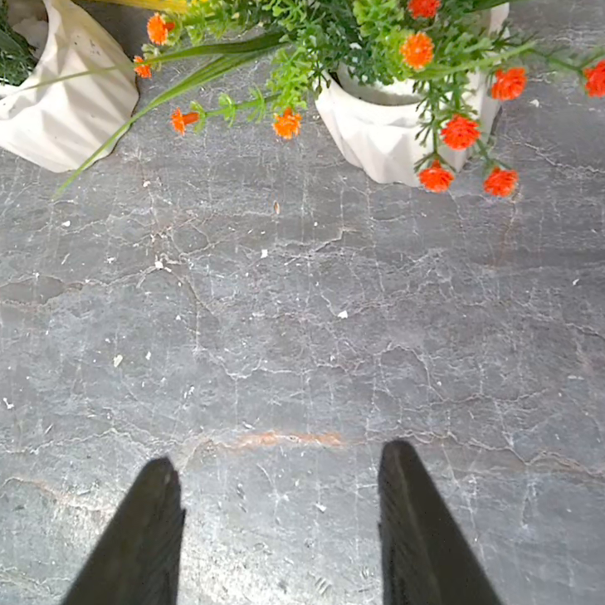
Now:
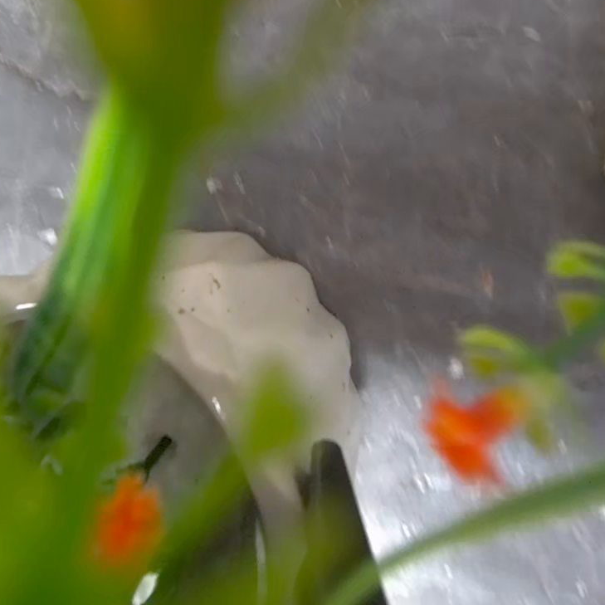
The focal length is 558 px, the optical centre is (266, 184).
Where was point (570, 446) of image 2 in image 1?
[321, 285]
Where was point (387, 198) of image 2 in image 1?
[228, 177]
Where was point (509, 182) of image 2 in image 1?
[284, 160]
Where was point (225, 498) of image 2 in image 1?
moved
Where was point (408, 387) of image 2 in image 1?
[242, 269]
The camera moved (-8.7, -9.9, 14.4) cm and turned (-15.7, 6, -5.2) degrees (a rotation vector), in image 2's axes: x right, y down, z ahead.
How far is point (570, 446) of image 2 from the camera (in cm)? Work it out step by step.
In image 1: (321, 285)
Lens distortion: small, but non-square pixels can throw off triangulation
Depth ≈ 15.5 cm
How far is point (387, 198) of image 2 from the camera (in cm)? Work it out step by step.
In image 1: (228, 177)
Lens distortion: small
Without the rotation = (228, 177) rotated by (15.7, -6, 5.2) degrees = (173, 12)
Parallax in x = 173 - 387 = -214 px
Pixels from centre = 173 - 266 = -93 px
Depth = (focal length × move right - pixels from centre × move ahead) / parallax = (558 × (-8.7) - (-93) × 14.4) / (-214) = (-4854.6 - (-1339.2)) / (-214) = -3515.4 / (-214) = 16.4 cm
